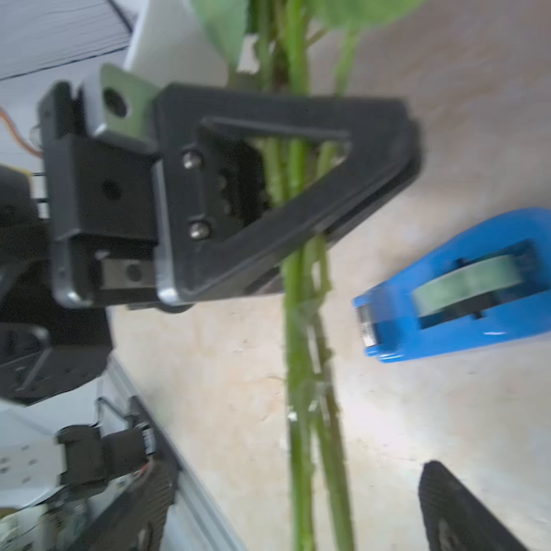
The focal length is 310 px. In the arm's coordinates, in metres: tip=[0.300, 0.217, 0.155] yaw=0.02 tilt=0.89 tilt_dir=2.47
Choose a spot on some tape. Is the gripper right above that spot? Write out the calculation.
Tape: pixel (479, 285)
Where the gripper would land: (323, 448)
Gap right in the picture ≈ 0.028 m
Gap up in the picture ≈ 0.053 m
Picture right, in the arm's axes = (cos(yaw), sin(yaw)) = (cos(0.02), sin(0.02)) = (1.000, 0.020)
Picture up, in the arm's axes = (-sin(yaw), cos(yaw)) = (-0.020, 1.000)
Move = gap right × picture right + gap up × picture up = 0.028 × (1.000, 0.020) + 0.053 × (-0.020, 1.000) = (0.027, 0.054) m
Goal = tip + move = (0.300, 0.217) + (0.027, 0.054) = (0.327, 0.271) m
Length of the move = √(0.027² + 0.054²) = 0.060 m
Lined up (within 0.02 m)? 0.060 ≥ 0.02, so no
